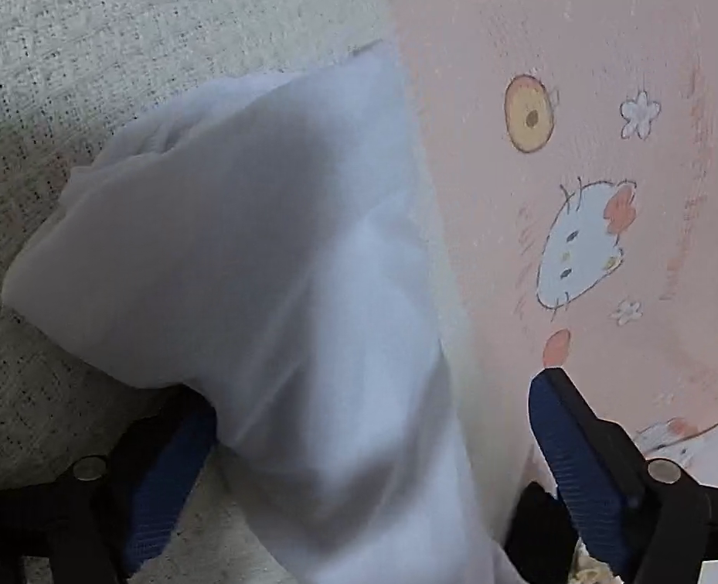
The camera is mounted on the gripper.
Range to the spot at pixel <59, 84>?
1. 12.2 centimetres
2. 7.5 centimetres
2. 7.5 centimetres
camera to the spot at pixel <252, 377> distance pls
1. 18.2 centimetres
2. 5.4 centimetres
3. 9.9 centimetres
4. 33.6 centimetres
3. 9.9 centimetres
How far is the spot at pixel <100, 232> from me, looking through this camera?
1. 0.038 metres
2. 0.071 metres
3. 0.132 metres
2. 0.071 metres
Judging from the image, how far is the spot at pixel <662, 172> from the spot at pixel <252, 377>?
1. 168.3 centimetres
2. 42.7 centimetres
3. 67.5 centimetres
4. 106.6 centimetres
2. 42.7 centimetres
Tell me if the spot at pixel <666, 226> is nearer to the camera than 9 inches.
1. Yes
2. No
2. No
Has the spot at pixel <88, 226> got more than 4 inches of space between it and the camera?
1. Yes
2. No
2. No
